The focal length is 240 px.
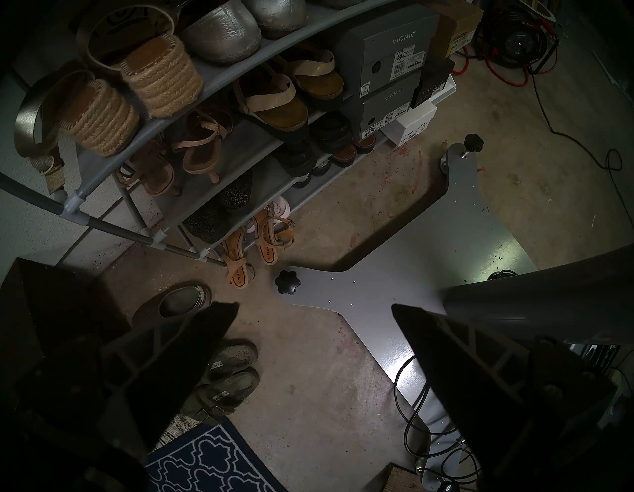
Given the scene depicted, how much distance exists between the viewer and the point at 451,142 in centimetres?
79.9

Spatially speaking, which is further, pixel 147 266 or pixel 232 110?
pixel 147 266

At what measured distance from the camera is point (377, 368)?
0.661 metres

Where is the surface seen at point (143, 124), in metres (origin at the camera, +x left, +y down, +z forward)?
(0.181, -0.126, 0.224)

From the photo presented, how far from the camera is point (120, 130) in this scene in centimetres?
20.1

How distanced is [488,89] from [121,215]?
142.3cm

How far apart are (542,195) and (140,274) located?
56.25 inches

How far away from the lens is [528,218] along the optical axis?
0.720 meters

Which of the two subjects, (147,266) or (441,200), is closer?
(441,200)

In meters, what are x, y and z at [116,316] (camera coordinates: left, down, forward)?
(0.640, 0.231, 0.684)

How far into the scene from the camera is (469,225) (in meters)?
0.652

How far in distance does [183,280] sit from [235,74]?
665mm

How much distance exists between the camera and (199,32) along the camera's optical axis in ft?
0.666

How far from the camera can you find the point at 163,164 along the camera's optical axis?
1.133 ft

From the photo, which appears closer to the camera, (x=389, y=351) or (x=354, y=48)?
(x=354, y=48)

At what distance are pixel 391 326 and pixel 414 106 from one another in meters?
0.567

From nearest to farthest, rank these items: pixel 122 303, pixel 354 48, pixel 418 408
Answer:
pixel 354 48 → pixel 418 408 → pixel 122 303

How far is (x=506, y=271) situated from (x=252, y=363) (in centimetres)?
76.1

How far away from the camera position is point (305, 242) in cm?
74.0

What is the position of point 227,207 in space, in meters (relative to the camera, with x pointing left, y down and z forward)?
(0.193, -0.081, 0.520)

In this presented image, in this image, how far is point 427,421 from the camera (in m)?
0.534

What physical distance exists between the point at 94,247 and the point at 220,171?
1.902ft

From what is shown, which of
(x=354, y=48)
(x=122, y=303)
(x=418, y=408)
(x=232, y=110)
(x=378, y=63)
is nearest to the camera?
(x=354, y=48)
